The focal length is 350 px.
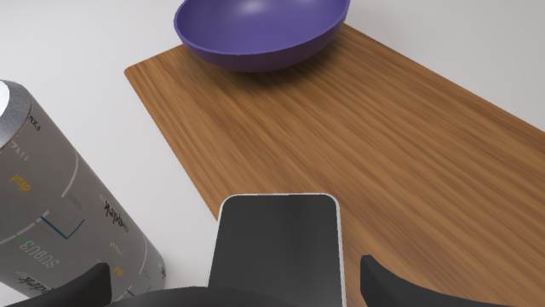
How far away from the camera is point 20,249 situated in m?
0.119

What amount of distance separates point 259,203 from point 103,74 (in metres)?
0.245

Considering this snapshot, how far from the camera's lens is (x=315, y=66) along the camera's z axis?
323 mm

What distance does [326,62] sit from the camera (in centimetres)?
32.5

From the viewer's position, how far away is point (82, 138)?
29.9cm

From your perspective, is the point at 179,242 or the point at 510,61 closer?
the point at 179,242

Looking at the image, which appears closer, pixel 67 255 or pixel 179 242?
pixel 67 255

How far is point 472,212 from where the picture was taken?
0.209m

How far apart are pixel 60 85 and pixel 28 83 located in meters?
0.042

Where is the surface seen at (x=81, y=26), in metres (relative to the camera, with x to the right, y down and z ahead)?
(-0.241, -0.160, 0.441)

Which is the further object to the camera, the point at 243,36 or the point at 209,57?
the point at 243,36

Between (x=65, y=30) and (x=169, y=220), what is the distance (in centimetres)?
34.6

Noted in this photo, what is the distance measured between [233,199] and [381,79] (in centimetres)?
16.8

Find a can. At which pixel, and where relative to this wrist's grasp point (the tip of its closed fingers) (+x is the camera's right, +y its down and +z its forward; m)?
(61, 211), offset (-0.063, -0.021, 0.008)

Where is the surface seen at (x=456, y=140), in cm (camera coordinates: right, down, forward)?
(13.0, -0.9, 24.6)

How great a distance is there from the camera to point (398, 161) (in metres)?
0.240

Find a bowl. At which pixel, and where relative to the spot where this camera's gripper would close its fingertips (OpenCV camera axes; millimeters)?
[258, 31], offset (-3, -171, 254)

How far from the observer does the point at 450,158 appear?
23.7 centimetres

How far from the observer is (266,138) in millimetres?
270
